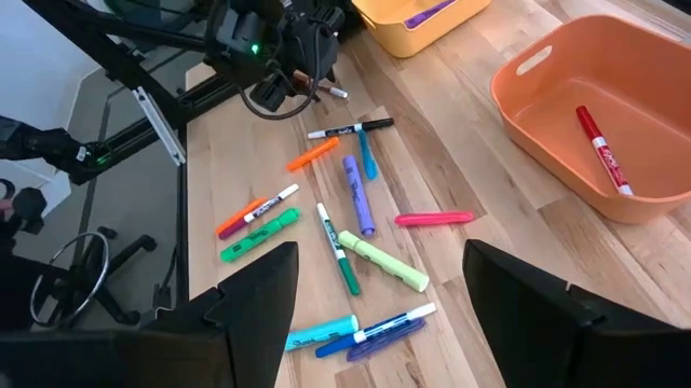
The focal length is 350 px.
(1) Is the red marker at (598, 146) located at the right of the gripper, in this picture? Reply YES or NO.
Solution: YES
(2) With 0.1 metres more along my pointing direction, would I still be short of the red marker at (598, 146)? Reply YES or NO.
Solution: YES
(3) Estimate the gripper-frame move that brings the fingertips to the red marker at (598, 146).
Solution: right 0.247 metres, then down 0.025 metres, then forward 0.264 metres
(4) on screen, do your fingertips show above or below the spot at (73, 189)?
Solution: below
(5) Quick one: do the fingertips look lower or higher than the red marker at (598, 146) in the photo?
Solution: lower
